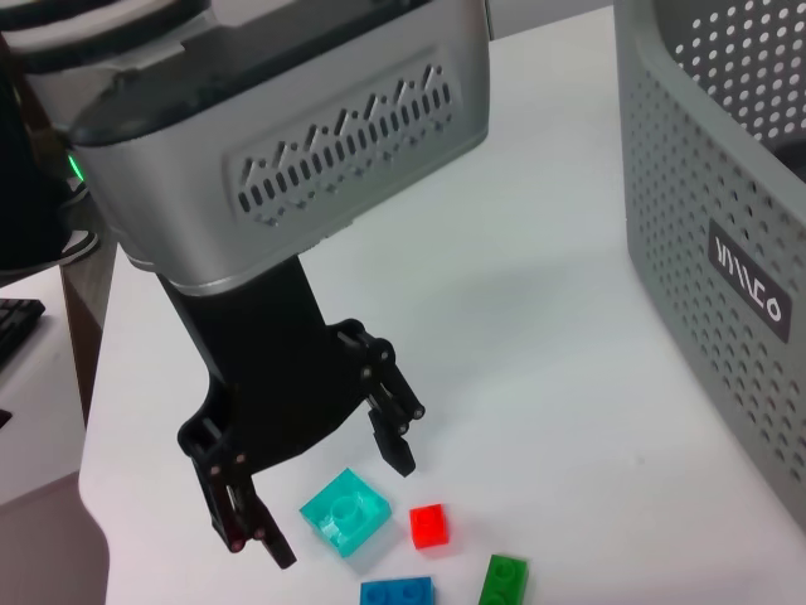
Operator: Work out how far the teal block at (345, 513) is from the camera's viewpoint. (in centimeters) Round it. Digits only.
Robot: 36
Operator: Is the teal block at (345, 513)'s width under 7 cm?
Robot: yes
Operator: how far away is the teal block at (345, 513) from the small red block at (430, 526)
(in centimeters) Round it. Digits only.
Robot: 4
